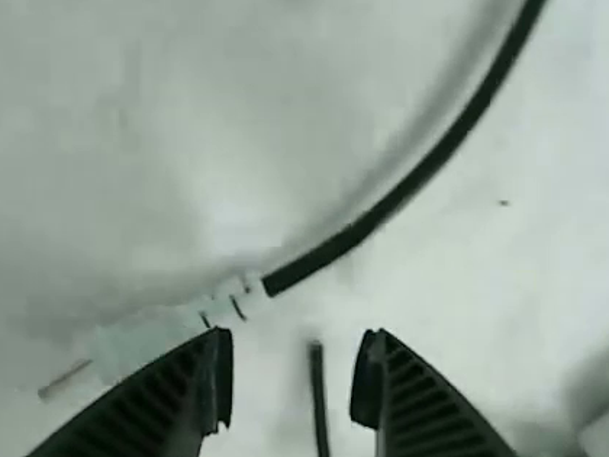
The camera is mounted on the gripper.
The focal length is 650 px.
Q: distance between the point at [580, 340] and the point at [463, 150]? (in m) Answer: About 0.054 m
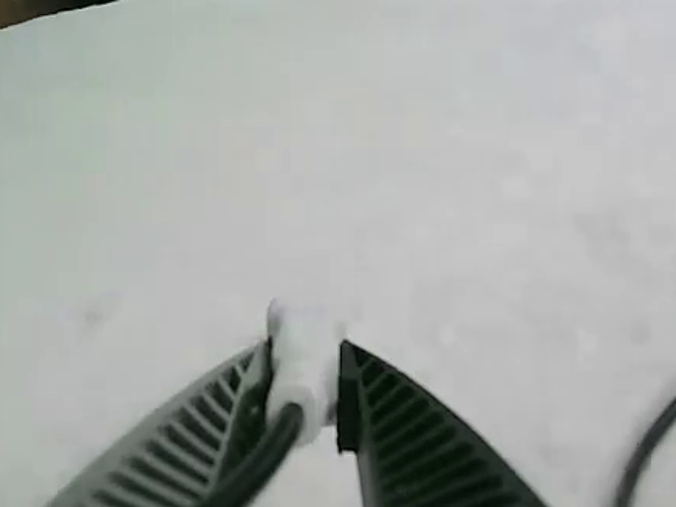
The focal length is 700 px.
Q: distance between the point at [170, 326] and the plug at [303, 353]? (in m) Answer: About 0.122 m
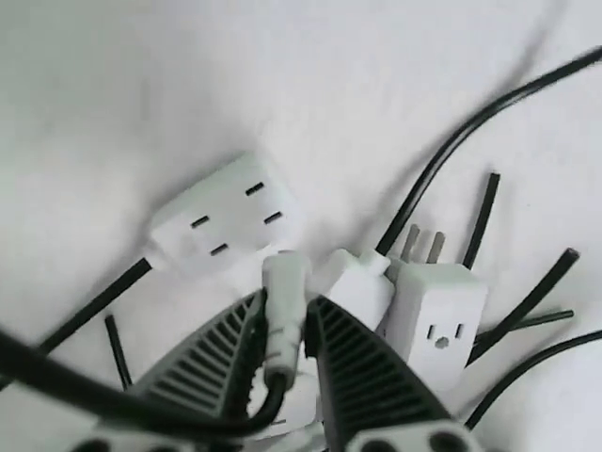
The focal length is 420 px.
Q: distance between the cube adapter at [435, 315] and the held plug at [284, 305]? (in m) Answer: About 0.070 m
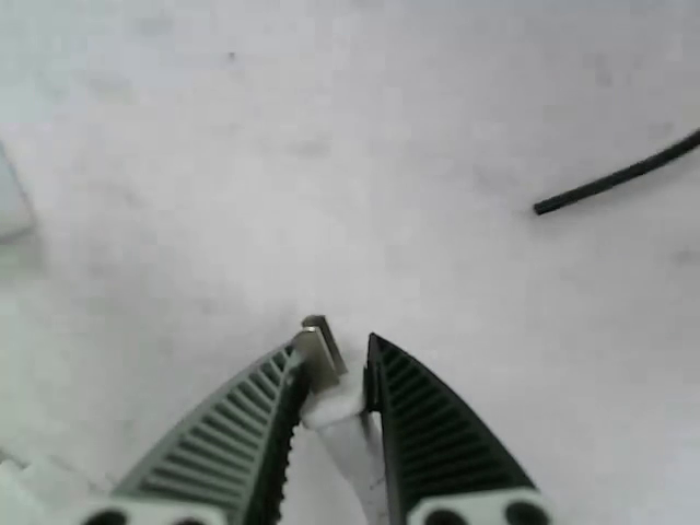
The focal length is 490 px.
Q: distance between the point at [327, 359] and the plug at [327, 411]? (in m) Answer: About 0.012 m
